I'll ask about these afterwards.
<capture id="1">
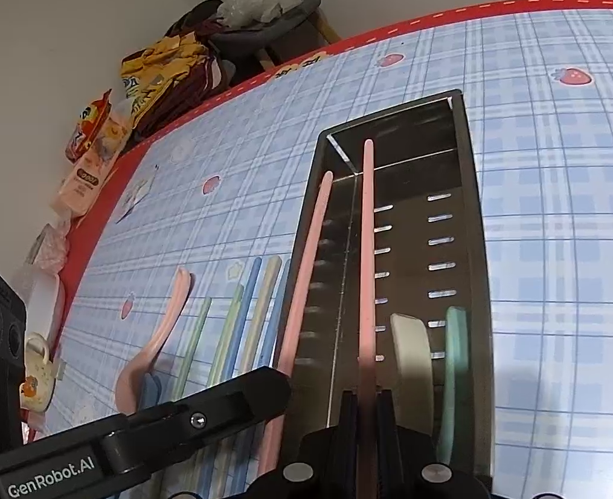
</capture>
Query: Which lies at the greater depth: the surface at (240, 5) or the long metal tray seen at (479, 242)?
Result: surface at (240, 5)
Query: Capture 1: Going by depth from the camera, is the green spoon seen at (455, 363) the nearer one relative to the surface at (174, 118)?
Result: yes
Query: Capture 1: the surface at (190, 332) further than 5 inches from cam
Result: yes
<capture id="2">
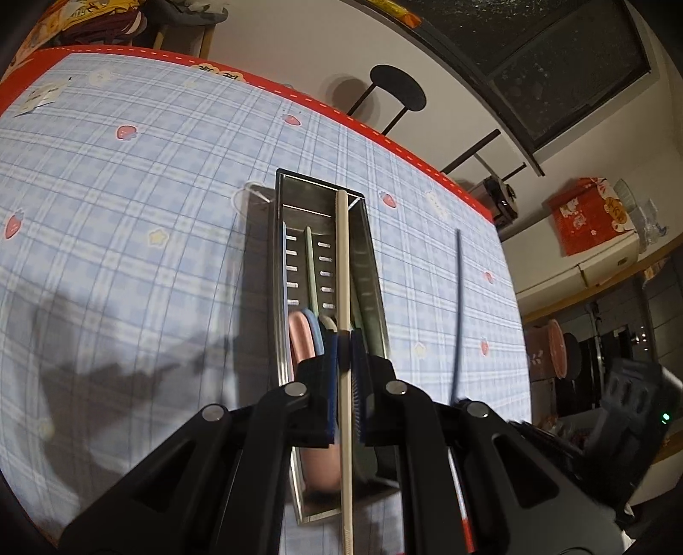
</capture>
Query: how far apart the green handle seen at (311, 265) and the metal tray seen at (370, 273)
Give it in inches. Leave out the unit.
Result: 2.2
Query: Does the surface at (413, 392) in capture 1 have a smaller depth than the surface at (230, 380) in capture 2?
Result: yes
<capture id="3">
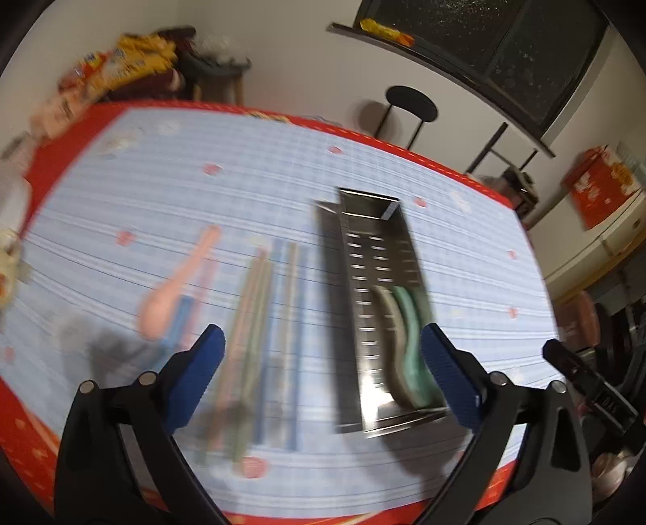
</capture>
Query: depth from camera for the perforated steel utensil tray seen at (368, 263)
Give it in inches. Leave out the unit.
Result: 12.4
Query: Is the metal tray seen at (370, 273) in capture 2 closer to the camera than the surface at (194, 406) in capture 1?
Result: no
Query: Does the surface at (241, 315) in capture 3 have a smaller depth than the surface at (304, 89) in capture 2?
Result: yes
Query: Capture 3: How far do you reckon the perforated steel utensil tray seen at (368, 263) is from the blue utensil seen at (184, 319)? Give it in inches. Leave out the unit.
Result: 8.9
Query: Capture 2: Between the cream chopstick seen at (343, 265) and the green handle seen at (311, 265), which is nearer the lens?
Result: cream chopstick
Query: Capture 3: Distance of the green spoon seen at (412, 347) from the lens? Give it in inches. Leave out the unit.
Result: 9.7
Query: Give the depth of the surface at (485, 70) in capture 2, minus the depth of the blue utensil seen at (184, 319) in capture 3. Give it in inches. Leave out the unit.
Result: 24.4
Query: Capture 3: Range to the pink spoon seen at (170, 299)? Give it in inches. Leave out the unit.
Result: 8.2
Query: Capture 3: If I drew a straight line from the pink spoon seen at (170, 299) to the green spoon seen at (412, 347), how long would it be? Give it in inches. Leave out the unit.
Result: 10.1
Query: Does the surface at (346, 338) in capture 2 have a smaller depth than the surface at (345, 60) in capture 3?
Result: yes
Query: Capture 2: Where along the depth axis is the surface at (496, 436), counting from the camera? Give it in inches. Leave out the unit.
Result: 2.1
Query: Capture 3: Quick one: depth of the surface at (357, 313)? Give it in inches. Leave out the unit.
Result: 9.1
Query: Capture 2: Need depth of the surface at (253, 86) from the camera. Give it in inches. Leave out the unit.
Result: 12.2
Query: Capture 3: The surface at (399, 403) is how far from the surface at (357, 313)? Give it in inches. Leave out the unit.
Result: 4.6
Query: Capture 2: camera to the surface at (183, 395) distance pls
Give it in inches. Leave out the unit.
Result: 5.7
